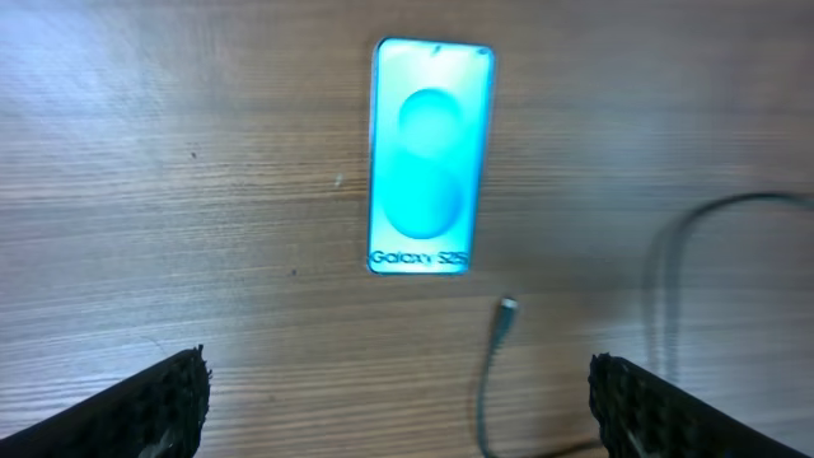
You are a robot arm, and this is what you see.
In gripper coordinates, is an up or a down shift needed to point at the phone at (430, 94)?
Up.
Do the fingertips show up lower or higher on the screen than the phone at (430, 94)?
Lower.
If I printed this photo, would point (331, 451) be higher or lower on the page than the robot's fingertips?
Lower.
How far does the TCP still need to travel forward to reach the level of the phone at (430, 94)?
18.4 centimetres.
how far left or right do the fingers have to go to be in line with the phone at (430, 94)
Right by 1.4 centimetres.
